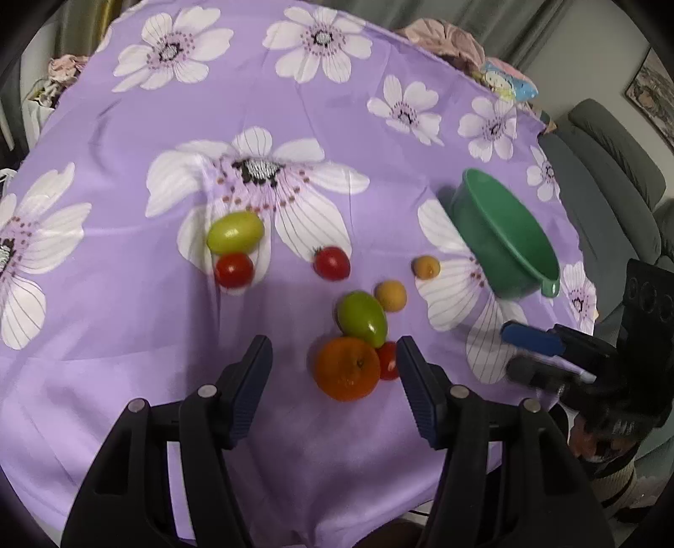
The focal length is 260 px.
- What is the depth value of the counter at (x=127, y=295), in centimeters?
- 13.8 cm.
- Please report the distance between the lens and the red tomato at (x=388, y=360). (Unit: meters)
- 0.169 m.
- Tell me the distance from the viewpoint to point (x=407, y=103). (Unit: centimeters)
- 55.6 cm.
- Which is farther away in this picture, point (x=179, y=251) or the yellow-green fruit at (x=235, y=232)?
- The yellow-green fruit at (x=235, y=232).
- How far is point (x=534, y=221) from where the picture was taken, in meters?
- 0.337 m.
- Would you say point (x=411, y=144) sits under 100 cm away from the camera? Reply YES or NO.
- YES.
